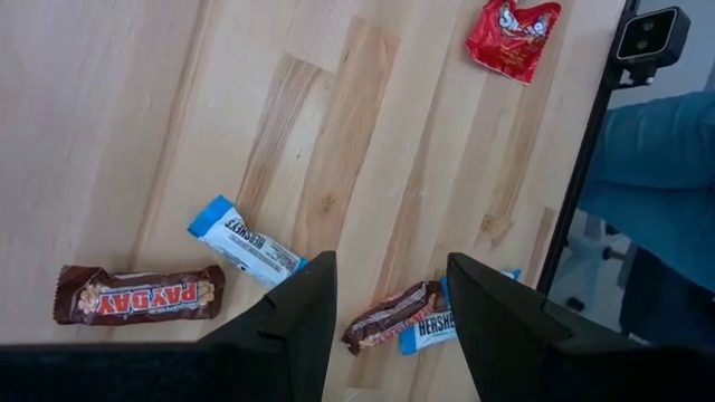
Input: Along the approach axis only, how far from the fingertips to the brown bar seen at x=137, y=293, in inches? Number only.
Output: 3.8
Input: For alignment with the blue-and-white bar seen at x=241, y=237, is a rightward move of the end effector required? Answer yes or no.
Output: no
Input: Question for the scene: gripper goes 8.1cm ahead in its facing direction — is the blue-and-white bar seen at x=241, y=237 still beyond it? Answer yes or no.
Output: yes
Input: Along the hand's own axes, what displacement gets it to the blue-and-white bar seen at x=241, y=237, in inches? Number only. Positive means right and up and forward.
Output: [-3.6, -2.0, 5.1]
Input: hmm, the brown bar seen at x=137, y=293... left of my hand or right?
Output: left
